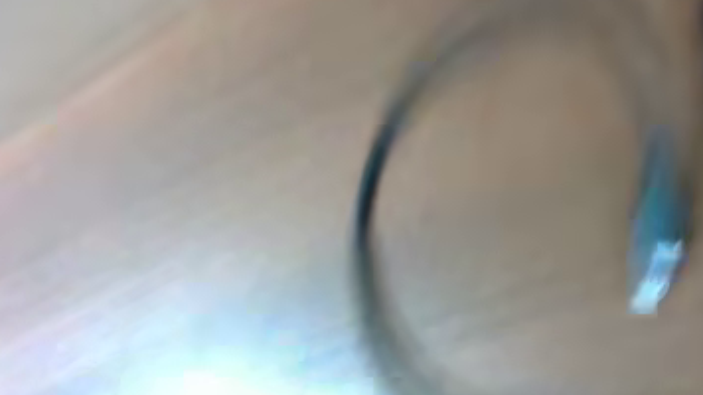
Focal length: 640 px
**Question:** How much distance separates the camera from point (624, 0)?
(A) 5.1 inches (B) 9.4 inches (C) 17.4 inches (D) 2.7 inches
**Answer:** (B)

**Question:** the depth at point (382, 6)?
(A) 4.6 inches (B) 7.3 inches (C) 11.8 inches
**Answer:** (C)

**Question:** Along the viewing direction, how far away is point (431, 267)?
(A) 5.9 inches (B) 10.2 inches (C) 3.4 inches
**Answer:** (B)

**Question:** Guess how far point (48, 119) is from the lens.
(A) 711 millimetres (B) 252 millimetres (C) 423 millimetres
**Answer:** (C)

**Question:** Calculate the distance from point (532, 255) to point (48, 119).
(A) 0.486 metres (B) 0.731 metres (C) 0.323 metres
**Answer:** (C)

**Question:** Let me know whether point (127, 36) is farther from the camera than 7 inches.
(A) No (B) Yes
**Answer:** (B)

